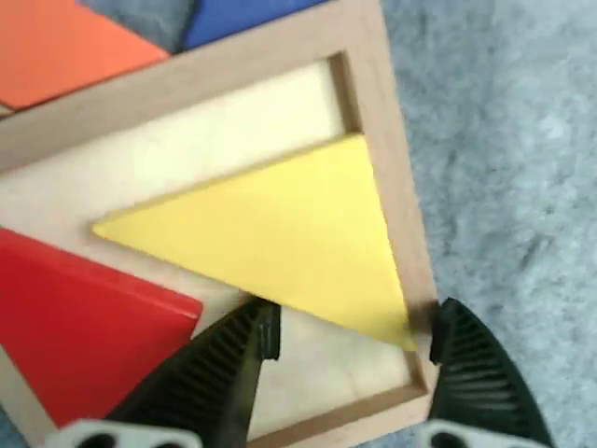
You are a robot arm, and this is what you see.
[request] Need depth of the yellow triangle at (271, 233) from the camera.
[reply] 11.3 centimetres
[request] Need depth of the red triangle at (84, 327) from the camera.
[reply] 11.4 centimetres
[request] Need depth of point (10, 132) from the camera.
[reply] 9.3 centimetres
